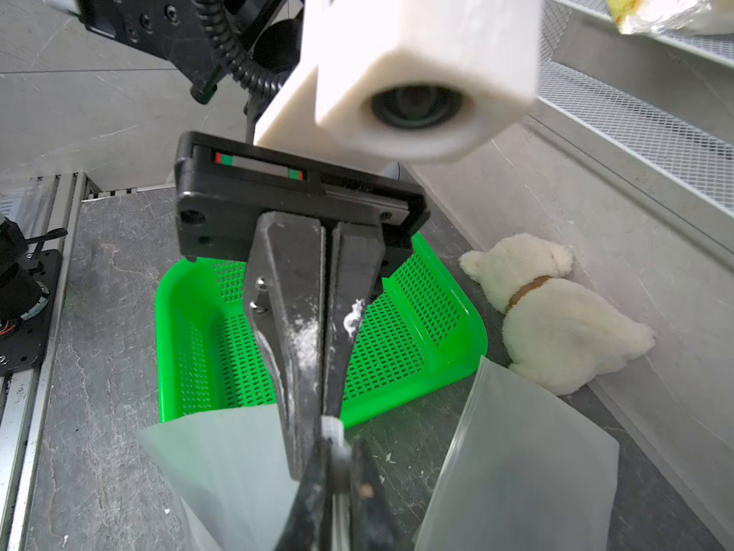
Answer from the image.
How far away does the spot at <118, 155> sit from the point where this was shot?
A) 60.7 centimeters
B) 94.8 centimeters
A
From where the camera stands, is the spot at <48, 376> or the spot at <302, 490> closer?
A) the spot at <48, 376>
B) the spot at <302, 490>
B
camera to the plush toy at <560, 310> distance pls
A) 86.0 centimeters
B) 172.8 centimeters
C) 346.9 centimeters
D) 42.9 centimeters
D
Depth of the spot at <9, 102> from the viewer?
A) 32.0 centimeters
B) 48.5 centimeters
B
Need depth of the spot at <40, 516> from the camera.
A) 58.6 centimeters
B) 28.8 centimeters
B
